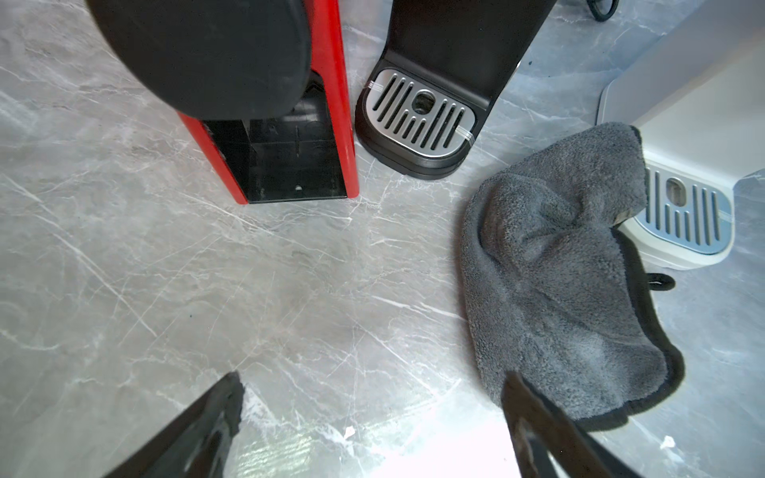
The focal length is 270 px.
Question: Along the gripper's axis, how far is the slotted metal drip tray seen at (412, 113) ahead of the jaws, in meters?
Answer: Roughly 0.212 meters.

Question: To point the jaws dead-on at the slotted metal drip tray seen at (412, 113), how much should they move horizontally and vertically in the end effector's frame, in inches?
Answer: 1.4 inches to the right, 2.7 inches up.

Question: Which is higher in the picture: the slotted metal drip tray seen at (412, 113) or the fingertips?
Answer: The slotted metal drip tray seen at (412, 113).

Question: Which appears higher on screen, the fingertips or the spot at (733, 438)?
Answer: The fingertips.

